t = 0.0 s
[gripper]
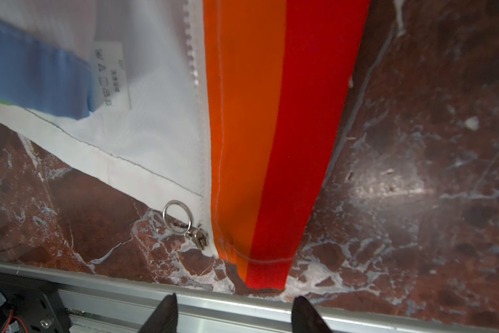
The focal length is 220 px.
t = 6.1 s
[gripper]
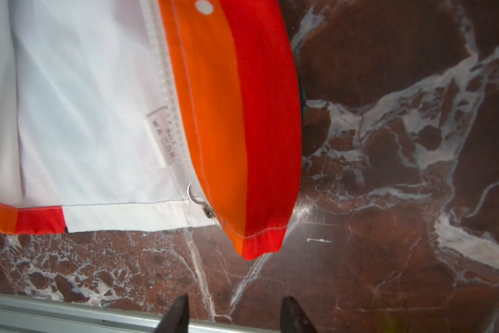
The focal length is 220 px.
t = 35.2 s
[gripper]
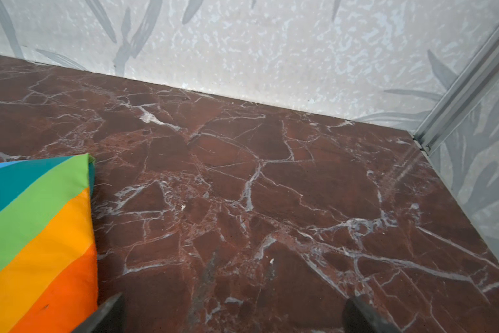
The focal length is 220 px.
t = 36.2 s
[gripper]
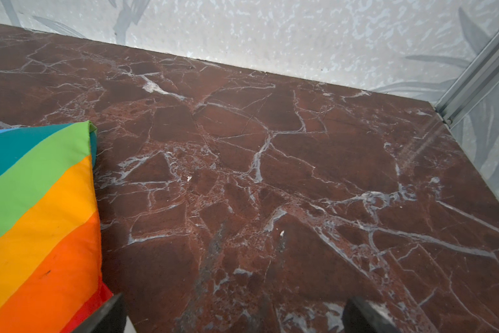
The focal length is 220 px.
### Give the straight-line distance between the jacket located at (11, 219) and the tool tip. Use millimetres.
150

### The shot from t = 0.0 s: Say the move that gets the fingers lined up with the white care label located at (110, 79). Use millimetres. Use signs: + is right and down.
(-63, -79)

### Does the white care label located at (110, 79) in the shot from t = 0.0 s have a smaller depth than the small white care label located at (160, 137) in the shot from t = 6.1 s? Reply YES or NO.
YES.

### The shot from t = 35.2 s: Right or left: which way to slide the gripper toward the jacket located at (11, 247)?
left

